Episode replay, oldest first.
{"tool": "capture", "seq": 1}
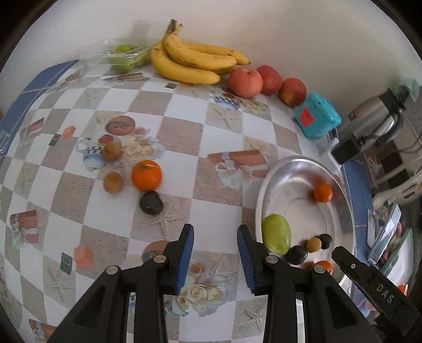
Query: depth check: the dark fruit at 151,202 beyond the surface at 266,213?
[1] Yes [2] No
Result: 2
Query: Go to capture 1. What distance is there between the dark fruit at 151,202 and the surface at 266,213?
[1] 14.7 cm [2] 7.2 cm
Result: 1
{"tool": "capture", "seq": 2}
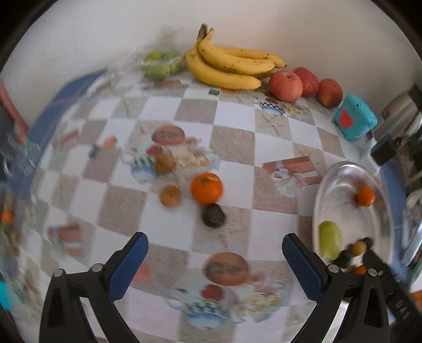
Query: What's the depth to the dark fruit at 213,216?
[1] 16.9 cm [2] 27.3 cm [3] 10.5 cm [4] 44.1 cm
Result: 1
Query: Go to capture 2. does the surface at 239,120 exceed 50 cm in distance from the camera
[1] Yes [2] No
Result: 2
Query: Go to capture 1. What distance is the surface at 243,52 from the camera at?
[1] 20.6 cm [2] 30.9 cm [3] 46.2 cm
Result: 2
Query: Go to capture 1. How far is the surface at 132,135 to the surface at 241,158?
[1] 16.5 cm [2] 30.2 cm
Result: 1
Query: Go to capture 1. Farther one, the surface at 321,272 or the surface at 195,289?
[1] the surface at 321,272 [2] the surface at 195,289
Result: 2
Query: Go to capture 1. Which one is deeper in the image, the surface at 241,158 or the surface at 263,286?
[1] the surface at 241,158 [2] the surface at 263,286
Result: 1
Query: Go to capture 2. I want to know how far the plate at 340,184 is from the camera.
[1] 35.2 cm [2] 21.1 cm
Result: 2
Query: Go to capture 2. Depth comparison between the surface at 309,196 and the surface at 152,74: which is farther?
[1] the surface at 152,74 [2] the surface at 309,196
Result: 1
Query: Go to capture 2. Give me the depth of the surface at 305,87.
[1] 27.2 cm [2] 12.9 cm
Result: 1
